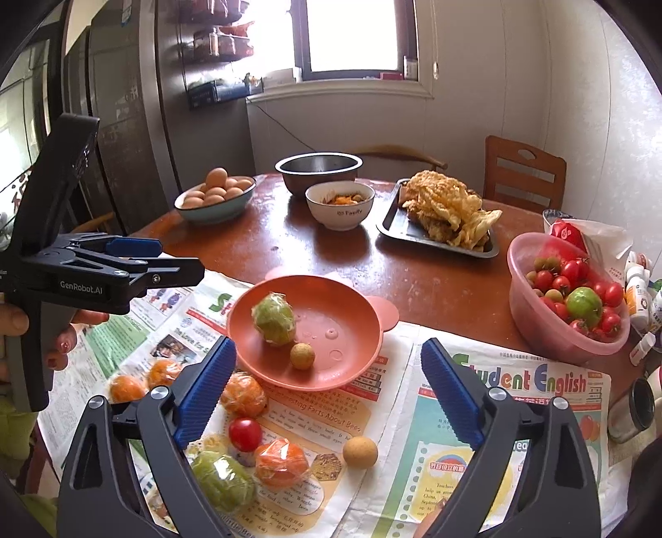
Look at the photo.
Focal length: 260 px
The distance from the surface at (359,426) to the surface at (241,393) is 0.098 m.
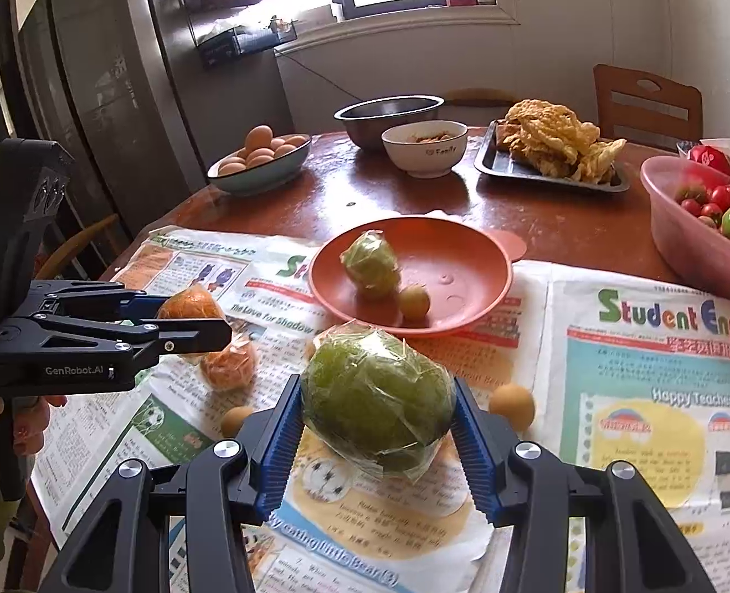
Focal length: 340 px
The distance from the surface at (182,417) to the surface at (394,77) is 1.246 m.
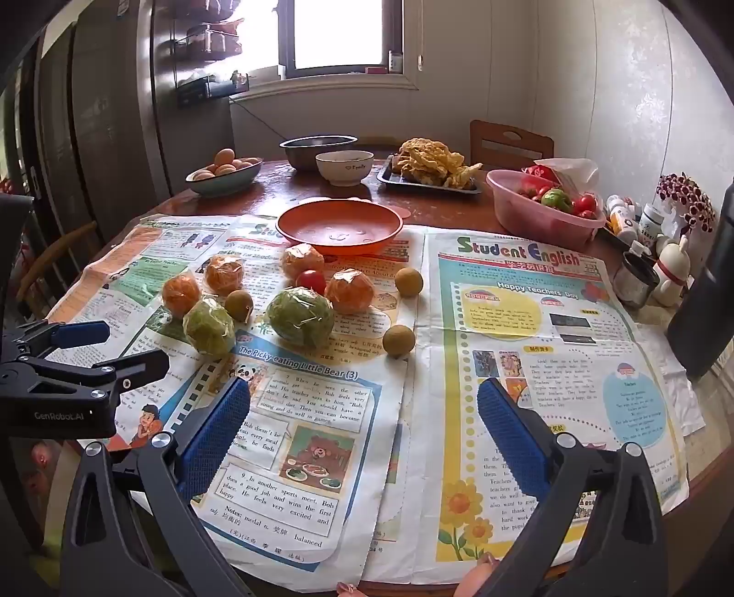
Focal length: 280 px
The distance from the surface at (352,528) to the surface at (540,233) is 0.388 m.
